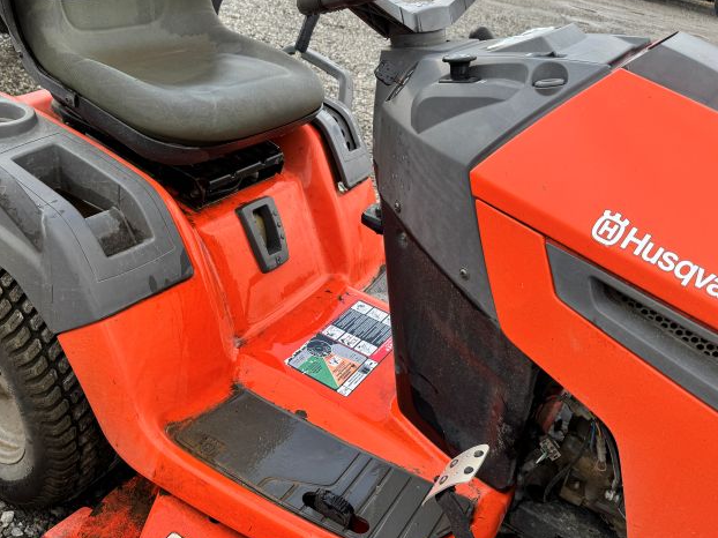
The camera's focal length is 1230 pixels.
the black rubber foot mat near column 311, row 469 z-depth	5 feet.
the control lever near column 463, row 531 depth	5 feet.
